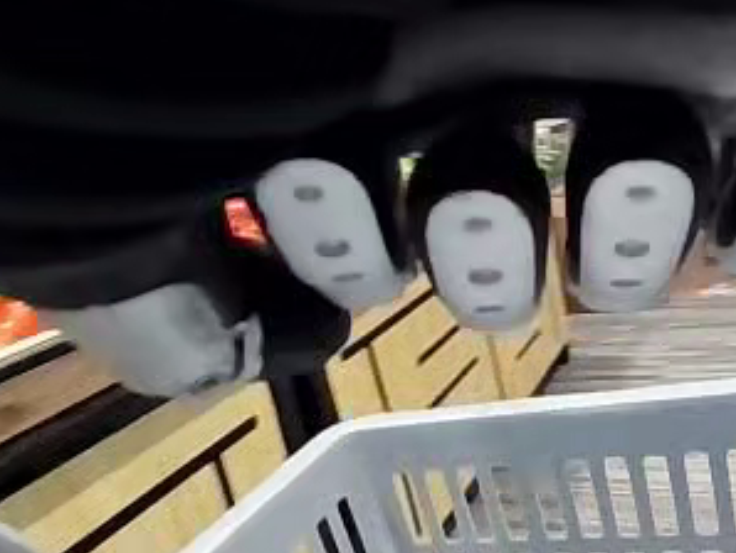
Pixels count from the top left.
### Point x=591, y=272 vs point x=631, y=527, which is nearer the lens?
point x=591, y=272

### How long would a straight line from point x=631, y=527 to point x=62, y=497 be in cm?
57.7

### Can you see whether point x=408, y=141 or point x=453, y=470 is farther from the camera?
point x=453, y=470

